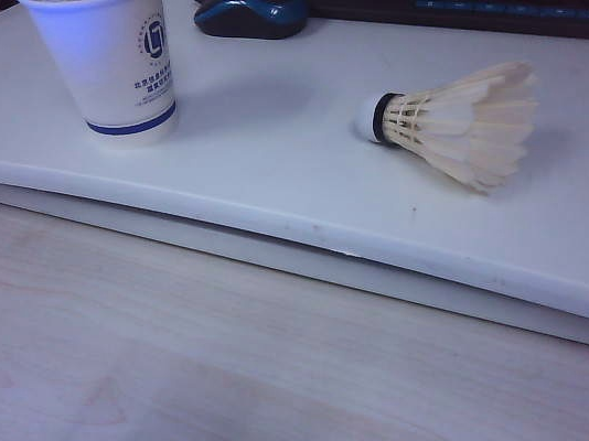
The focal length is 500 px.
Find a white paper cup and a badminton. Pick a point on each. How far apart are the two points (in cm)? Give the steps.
White paper cup: pixel (115, 67), depth ≈ 26.2 cm
Badminton: pixel (458, 121), depth ≈ 23.1 cm
Difference in the image plane ≈ 17.1 cm
Depth difference = 26.2 − 23.1 = 3.1 cm
Straight-line distance = √(difference in the image plane² + depth difference²) = √(17.1² + 3.1²) = 17.4 cm
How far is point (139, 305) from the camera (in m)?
0.296
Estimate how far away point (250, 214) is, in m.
0.256
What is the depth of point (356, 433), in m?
0.231
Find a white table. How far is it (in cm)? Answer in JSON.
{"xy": [288, 167], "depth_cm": 27.9}
